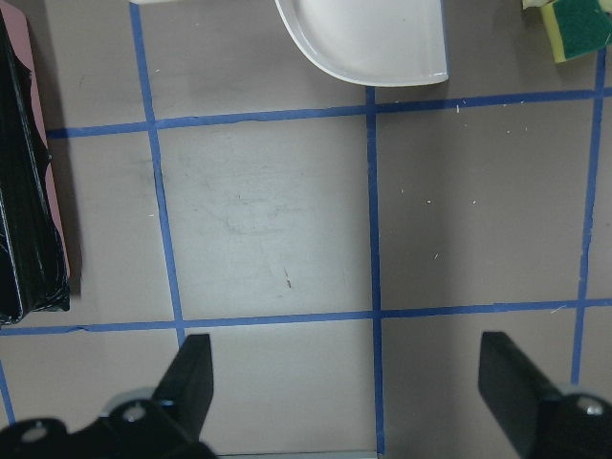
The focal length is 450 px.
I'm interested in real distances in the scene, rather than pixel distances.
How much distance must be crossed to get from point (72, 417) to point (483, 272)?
1.797 feet

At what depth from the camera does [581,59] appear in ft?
1.514

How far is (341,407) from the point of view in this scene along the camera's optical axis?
0.563 meters

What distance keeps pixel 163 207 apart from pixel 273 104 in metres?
0.170

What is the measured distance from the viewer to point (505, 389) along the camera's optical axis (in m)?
0.126

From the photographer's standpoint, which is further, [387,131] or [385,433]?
[385,433]

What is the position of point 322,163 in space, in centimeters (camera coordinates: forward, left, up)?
(49.3, -1.0, 7.1)

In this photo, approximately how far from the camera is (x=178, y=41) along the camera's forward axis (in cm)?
46.6

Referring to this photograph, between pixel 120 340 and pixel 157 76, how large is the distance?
1.038ft

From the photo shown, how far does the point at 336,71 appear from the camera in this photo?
439 millimetres

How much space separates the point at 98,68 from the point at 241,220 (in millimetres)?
221

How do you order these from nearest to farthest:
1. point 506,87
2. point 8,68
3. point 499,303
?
point 8,68, point 506,87, point 499,303

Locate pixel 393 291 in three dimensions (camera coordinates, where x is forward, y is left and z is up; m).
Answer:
(0.525, -0.094, -0.074)

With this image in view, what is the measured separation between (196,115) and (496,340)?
42.3cm

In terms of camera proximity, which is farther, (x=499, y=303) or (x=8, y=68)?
(x=499, y=303)

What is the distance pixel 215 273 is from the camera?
0.526 meters

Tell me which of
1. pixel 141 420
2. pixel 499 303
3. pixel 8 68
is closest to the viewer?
pixel 141 420

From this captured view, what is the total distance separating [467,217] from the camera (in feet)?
1.650

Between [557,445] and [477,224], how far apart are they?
0.433m

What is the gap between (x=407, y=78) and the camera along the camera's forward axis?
0.451 meters

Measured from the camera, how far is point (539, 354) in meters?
0.540

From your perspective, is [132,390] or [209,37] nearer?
[209,37]

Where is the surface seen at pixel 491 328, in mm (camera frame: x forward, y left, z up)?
(532, -211, -119)
